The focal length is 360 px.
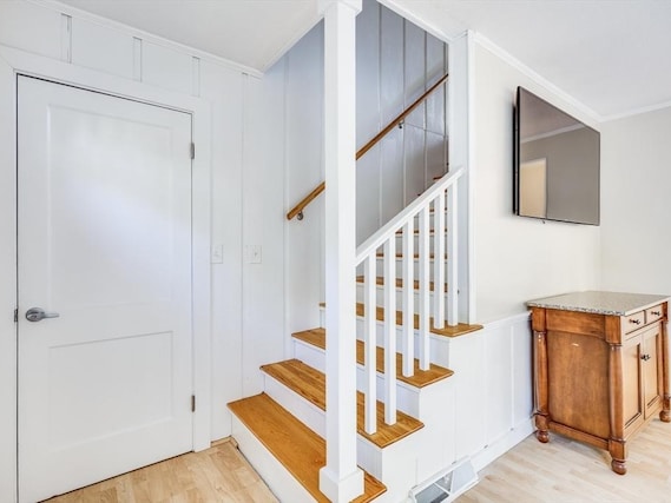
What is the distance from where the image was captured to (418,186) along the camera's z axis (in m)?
3.25

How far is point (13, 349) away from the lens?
166 centimetres

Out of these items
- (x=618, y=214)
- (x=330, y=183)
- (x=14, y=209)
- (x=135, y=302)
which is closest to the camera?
(x=330, y=183)

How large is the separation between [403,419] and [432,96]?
2.70 m

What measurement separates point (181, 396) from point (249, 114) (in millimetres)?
1716

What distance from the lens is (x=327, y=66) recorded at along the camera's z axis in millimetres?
1386

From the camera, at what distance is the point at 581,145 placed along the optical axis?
265 centimetres

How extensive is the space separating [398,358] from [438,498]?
0.64m

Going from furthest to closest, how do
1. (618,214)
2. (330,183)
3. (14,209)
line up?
(618,214)
(14,209)
(330,183)

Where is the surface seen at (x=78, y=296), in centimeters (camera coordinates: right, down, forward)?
(-126, 22, 181)

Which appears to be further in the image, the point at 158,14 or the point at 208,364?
the point at 208,364

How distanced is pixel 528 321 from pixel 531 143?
1.11m

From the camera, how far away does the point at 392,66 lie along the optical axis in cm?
327

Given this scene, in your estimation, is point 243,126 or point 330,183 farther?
point 243,126

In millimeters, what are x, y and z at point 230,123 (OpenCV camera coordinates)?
(-633, -778, 2210)

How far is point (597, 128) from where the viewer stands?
311 cm

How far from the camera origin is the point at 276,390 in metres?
2.21

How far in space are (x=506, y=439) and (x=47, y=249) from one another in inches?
104

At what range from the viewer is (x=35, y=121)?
1.70m

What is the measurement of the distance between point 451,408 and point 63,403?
6.14ft

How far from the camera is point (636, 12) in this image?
169cm

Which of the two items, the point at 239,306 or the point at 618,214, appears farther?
the point at 618,214

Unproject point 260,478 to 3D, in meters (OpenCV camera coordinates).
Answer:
(-0.38, 1.16, 1.85)
